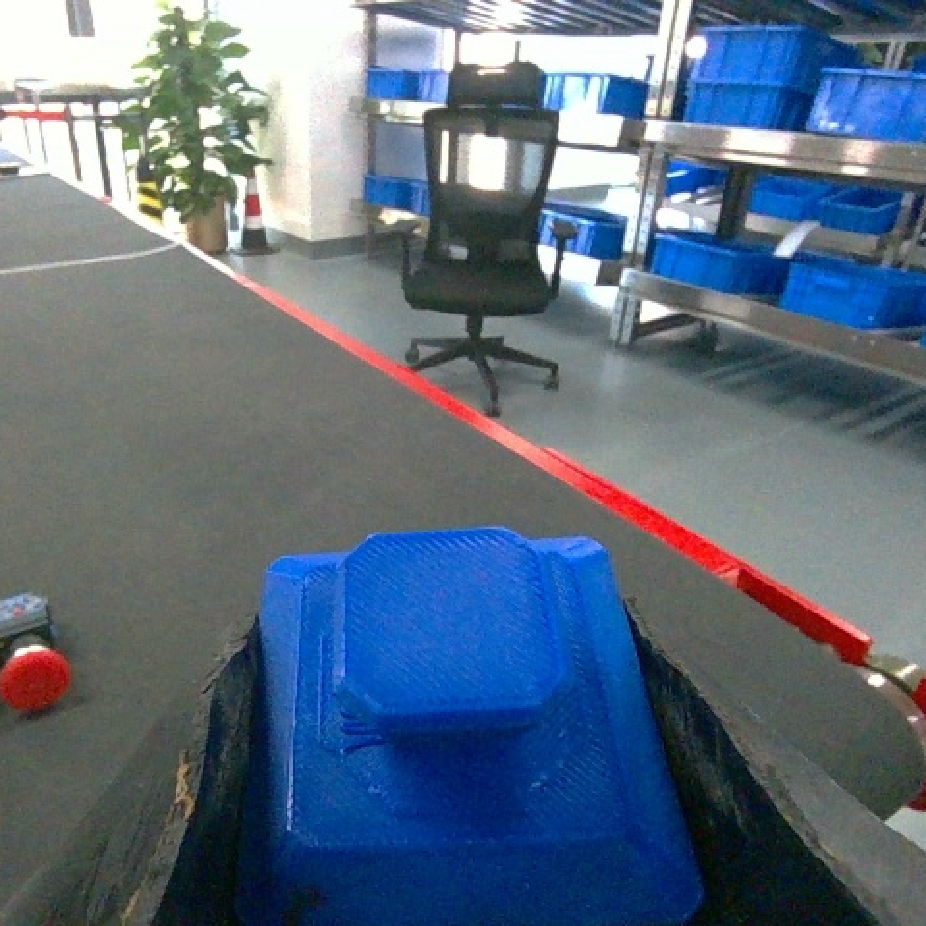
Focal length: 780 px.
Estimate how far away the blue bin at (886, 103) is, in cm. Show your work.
Physical size ≈ 18.1 cm
Edge pixels: (883, 137), (889, 72)
Size in the image = √((889 - 883)² + (137 - 72)²) = 65 px
Distance from the camera = focal length × physical size / size in the image = 780 × 18.1 / 65 = 217.2 cm
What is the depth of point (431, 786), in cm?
7.2
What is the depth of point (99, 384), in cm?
89.4
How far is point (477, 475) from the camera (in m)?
0.714
